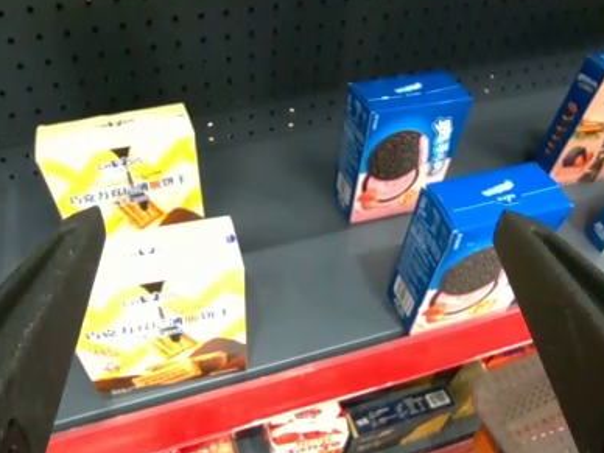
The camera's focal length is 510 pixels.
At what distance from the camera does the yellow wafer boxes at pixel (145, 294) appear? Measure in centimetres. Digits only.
31.0
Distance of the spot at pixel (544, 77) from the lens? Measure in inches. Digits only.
30.5
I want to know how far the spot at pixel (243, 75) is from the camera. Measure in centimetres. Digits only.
59.7
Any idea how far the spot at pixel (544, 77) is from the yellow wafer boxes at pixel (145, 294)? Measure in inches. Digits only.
27.4
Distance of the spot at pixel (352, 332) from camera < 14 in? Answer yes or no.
No.
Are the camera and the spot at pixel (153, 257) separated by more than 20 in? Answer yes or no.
No.
